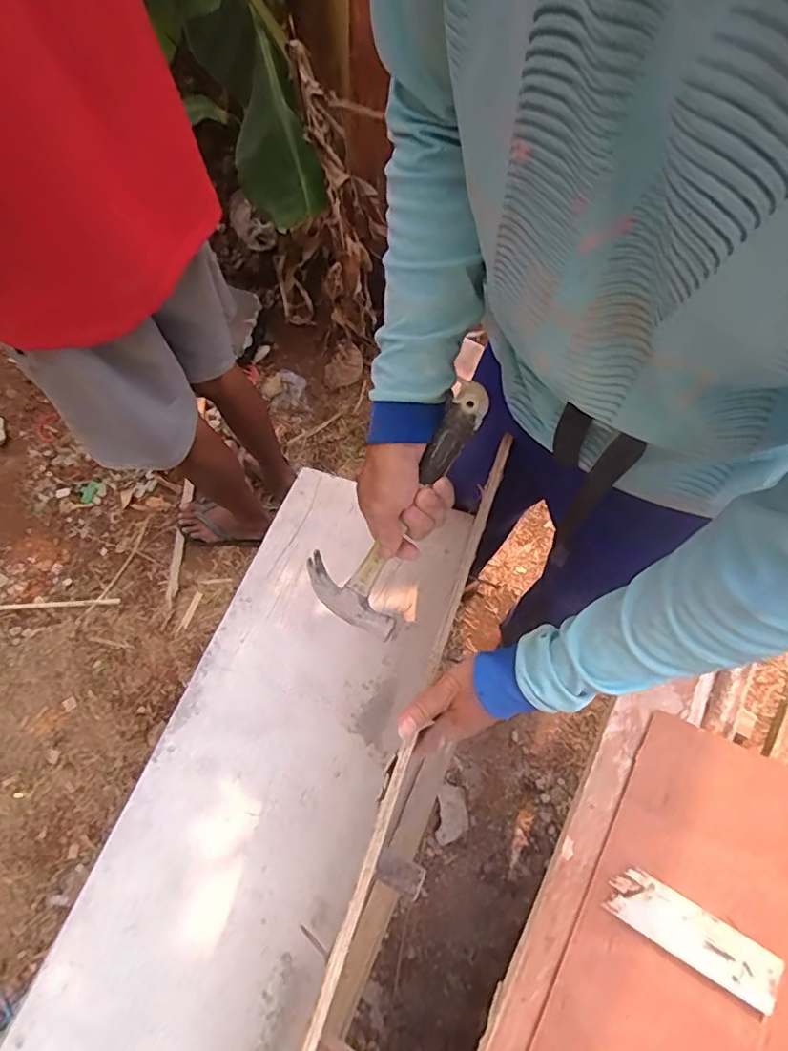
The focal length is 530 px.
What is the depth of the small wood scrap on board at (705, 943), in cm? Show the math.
Opposite edges: (611, 881), (777, 991)
Actual size across the line of sight ~ 23.3 cm
Size in the image = sqrt((777 - 611)**2 + (991 - 881)**2) = 199 px
Distance = focal length * actual size / size in the image = 530 * 23.3 / 199 = 62.1 cm
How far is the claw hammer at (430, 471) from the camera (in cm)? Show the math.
Opposite edges: (466, 381), (363, 630)
Actual size across the line of sight ~ 25.1 cm
Size in the image = sqrt((466 - 363)**2 + (630 - 381)**2) = 269 px
Distance = focal length * actual size / size in the image = 530 * 25.1 / 269 = 49.5 cm
